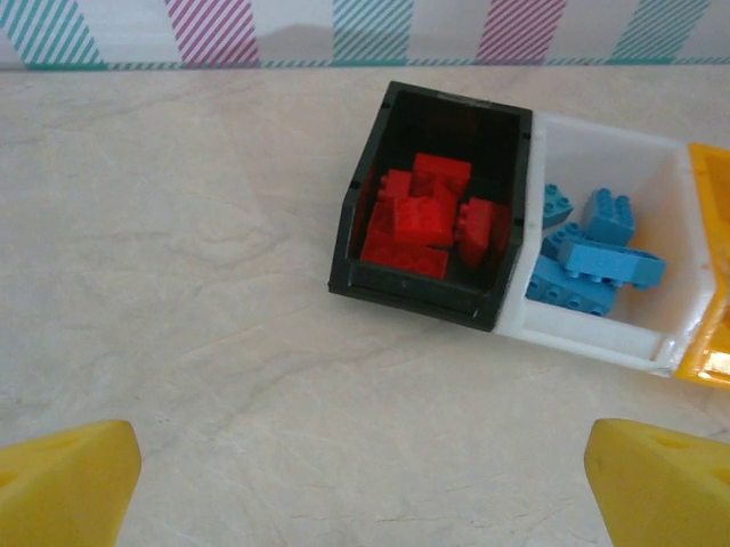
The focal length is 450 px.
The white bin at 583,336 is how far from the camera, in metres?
0.300 metres
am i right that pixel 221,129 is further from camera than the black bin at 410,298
Yes
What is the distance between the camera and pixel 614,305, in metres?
0.349 metres
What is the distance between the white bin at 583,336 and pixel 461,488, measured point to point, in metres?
0.129 metres
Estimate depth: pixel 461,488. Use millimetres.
282 millimetres
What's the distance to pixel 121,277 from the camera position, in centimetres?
35.1 centimetres
